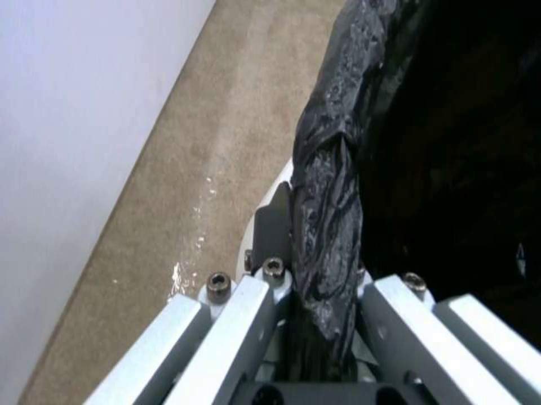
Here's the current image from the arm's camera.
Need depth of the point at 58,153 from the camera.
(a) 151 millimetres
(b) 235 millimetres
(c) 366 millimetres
c

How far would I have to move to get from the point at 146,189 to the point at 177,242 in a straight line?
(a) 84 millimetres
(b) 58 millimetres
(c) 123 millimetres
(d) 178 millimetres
c

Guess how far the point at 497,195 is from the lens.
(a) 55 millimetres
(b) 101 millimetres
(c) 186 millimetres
c

